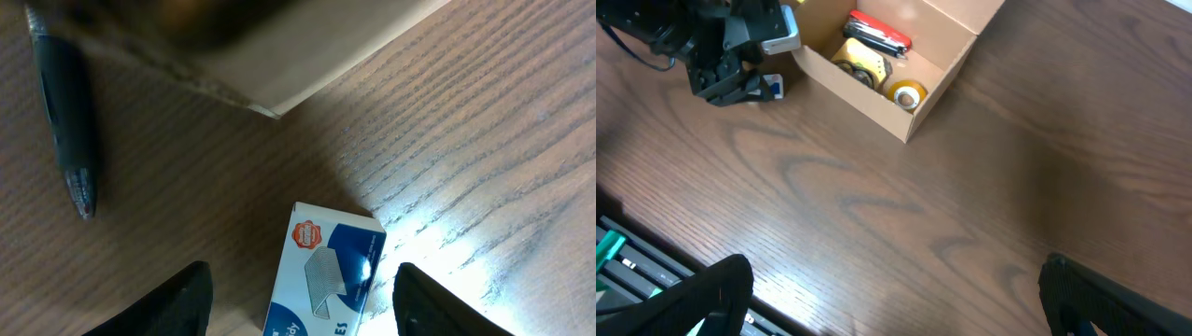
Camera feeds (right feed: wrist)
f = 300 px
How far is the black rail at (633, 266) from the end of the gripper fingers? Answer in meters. 0.410
